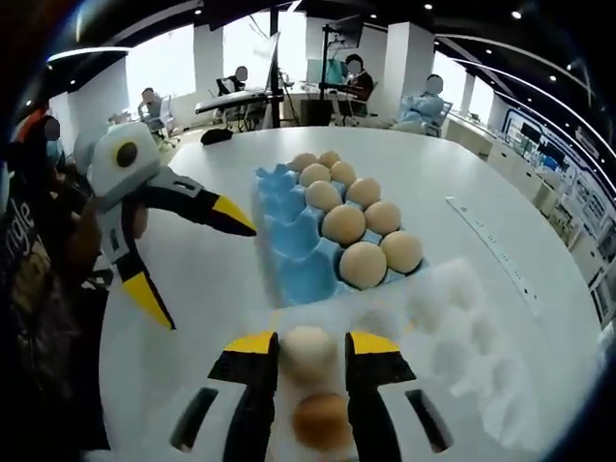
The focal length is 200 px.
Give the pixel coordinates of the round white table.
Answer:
[501, 222]

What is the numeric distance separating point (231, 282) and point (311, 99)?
2.088 m

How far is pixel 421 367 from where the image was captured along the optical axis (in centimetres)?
10.8

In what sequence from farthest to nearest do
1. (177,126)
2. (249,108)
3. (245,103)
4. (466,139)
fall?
(177,126)
(466,139)
(249,108)
(245,103)

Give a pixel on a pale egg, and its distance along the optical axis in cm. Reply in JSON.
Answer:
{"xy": [309, 350], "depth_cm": 10.7}

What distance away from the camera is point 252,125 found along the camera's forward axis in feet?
7.085

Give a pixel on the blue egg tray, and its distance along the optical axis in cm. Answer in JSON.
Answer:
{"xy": [294, 255], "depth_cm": 19.1}

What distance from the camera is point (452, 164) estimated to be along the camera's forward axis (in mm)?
497

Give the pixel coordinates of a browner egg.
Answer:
(322, 420)

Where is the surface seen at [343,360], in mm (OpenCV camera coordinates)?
(24, 88, 117)

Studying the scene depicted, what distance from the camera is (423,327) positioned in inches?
5.20

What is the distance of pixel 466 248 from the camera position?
24.0cm

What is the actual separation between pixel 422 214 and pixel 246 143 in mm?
460

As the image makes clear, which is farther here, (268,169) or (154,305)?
(268,169)

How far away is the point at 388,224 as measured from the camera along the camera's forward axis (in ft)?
0.662

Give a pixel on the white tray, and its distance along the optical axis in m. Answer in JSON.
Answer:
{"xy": [467, 332], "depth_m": 0.122}

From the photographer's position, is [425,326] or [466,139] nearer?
[425,326]

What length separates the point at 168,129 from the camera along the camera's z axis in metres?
3.101

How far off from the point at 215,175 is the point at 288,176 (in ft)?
0.592

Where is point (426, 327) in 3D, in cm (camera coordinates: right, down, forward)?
(9.7, 7.7, 13.1)

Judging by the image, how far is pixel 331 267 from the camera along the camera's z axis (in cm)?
17.8

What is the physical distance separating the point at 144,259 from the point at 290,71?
4.498m
